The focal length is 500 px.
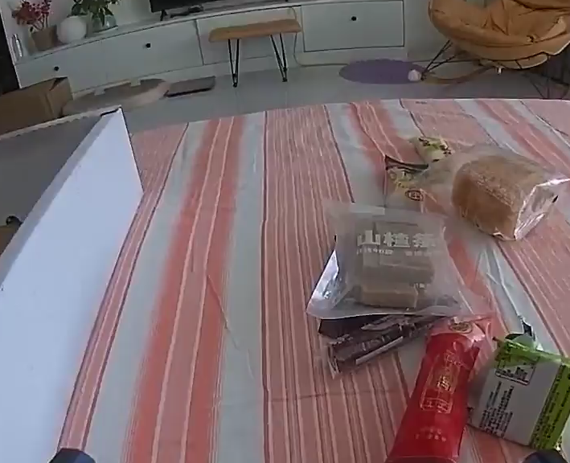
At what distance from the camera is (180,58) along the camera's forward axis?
9.060 feet

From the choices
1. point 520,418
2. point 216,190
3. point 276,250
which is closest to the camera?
point 520,418

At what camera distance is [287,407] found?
0.884ft

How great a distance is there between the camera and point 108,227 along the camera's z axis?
399 millimetres

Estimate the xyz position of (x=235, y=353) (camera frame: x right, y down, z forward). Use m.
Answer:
(-0.032, 0.078, 0.310)

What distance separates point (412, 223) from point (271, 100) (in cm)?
211.0

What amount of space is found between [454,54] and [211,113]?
128.6 centimetres

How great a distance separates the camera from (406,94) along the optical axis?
2.224 m

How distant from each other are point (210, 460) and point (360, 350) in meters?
0.111

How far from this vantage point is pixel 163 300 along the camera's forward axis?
1.188ft

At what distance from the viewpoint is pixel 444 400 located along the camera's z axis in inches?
9.01

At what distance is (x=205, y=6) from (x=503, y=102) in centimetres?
255.3

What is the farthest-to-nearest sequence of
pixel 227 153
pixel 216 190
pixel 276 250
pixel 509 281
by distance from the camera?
pixel 227 153
pixel 216 190
pixel 276 250
pixel 509 281

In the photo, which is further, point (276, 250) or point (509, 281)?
point (276, 250)

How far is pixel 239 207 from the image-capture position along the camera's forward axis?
46.7 cm

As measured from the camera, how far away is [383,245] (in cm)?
33.6

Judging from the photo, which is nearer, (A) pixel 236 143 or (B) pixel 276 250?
(B) pixel 276 250

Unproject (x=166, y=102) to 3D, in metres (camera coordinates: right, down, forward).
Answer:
(-0.639, -0.710, 2.572)

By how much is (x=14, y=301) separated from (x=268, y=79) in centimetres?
260.4

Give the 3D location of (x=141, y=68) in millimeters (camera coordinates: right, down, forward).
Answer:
(-855, -995, 2777)

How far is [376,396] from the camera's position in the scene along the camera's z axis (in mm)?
268

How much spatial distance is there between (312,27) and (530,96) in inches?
49.89

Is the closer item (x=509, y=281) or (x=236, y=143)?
(x=509, y=281)
